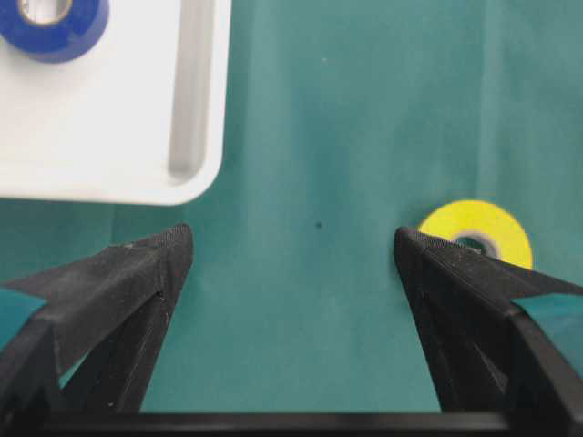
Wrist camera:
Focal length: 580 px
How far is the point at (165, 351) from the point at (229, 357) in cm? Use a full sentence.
From the point at (165, 351) to the point at (229, 357) it is 4.2 centimetres.
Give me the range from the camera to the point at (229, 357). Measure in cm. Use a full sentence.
The range from the camera to the point at (229, 357) is 38.0 centimetres.
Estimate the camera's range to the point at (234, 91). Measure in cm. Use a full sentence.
The distance between the lens and the point at (234, 91) is 39.9 centimetres.
